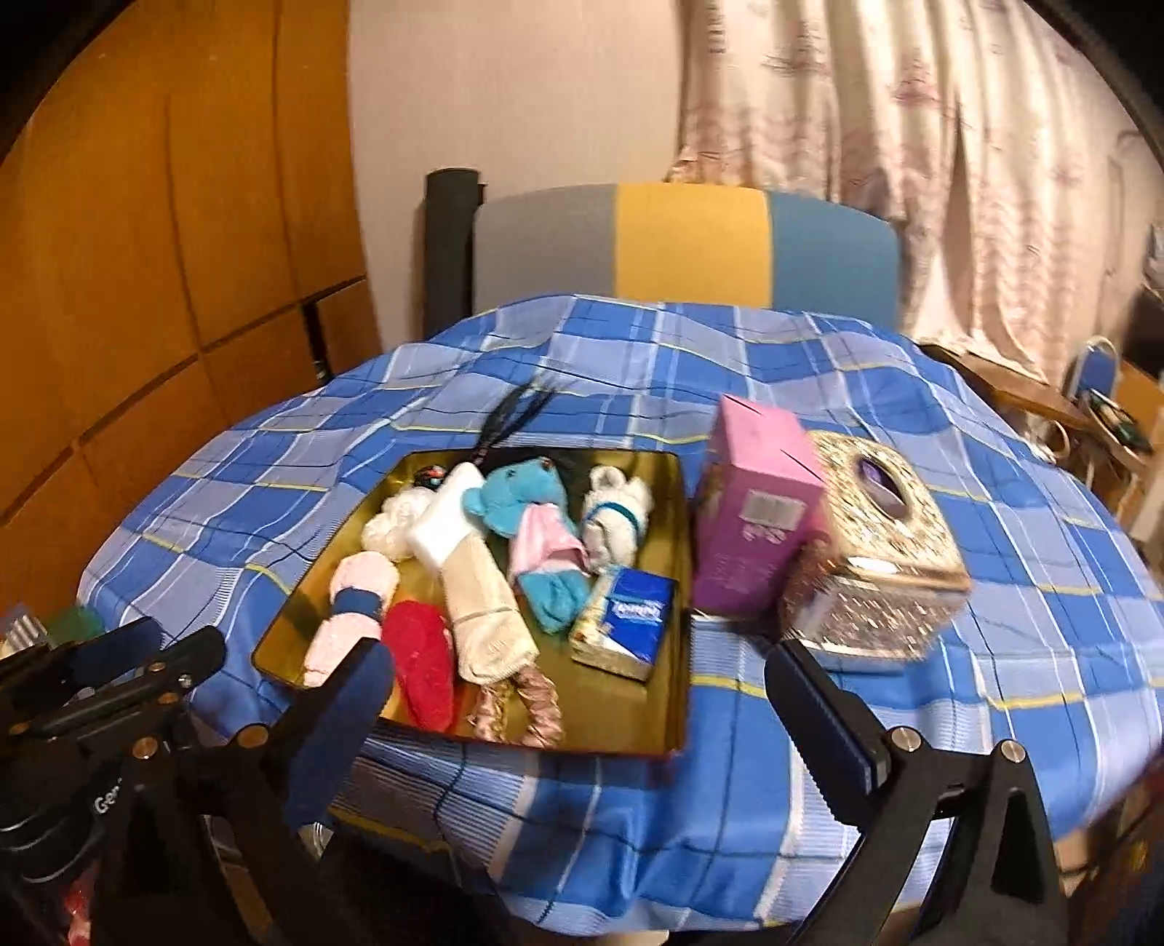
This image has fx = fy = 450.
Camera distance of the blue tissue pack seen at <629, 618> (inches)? roughly 11.0in
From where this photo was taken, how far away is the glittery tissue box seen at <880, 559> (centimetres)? roughly 21.0cm
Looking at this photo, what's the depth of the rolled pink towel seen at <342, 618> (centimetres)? roughly 27.9cm
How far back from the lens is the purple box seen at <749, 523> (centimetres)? roughly 25.1cm
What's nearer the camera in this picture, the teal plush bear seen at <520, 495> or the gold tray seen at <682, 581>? the gold tray
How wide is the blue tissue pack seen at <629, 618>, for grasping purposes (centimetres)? roughly 5.3cm
